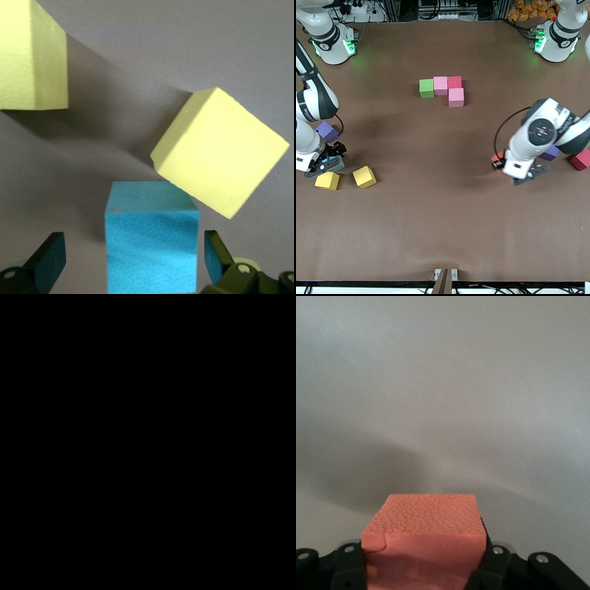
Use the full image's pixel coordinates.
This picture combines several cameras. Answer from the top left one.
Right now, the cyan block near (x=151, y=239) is 0.9 inches from the gripper tips.
